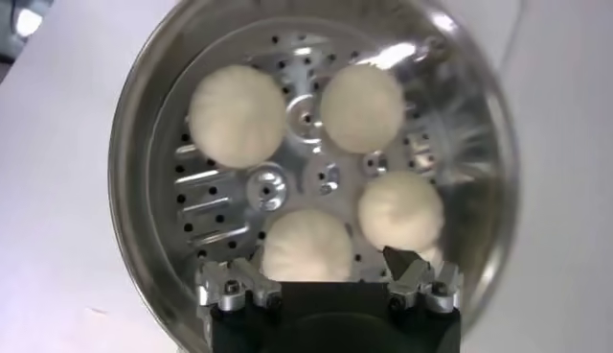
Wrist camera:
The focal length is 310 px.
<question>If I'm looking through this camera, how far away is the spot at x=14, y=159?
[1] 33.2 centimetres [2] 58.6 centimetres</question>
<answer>1</answer>
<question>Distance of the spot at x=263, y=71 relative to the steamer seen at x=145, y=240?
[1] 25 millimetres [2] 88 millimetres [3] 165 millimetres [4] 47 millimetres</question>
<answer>3</answer>
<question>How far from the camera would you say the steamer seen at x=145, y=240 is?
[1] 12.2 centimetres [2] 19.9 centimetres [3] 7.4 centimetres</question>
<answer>2</answer>
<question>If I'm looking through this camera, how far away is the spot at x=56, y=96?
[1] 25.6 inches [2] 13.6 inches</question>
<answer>2</answer>
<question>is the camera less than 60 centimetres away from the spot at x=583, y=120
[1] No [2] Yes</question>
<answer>2</answer>
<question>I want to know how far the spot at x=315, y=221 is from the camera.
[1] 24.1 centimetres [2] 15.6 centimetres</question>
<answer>1</answer>
